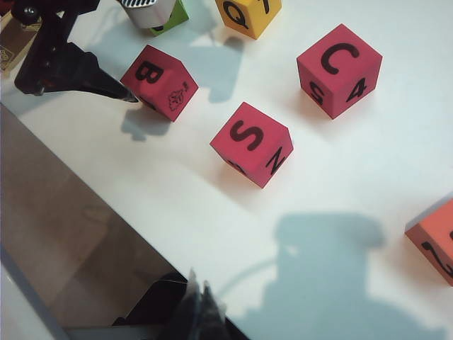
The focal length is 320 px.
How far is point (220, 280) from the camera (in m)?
0.299
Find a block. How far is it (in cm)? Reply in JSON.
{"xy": [338, 69], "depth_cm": 27.6}
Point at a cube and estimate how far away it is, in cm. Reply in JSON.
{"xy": [158, 78], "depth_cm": 33.0}
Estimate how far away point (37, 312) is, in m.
0.409
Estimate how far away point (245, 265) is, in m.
0.297
